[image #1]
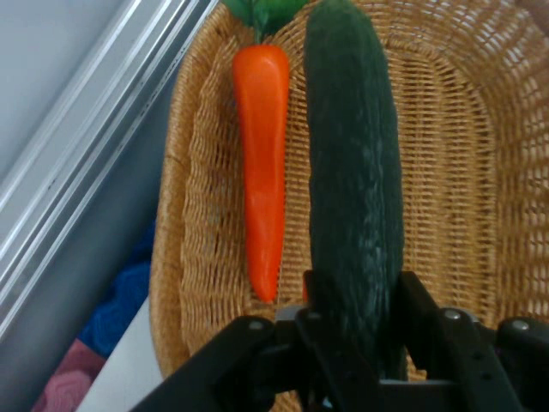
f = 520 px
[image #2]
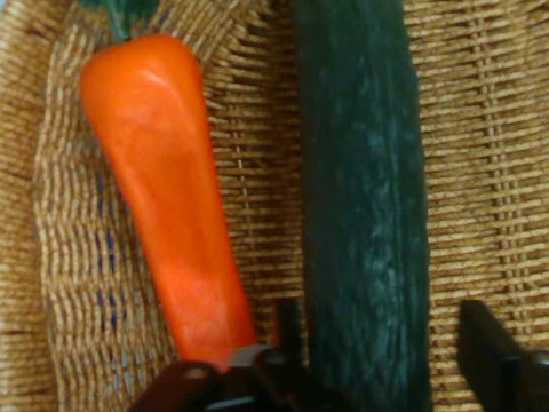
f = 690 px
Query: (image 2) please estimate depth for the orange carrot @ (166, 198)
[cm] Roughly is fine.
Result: 22
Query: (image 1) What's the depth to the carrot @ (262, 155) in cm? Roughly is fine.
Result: 34
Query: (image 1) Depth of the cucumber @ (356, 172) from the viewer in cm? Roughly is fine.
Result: 16
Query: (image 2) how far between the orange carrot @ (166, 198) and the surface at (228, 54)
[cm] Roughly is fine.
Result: 8
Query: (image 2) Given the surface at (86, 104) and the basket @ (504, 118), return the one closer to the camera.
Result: surface at (86, 104)
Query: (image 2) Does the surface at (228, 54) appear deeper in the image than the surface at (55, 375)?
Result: Yes.
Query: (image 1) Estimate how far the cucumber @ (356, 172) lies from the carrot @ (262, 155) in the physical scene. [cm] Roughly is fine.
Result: 19
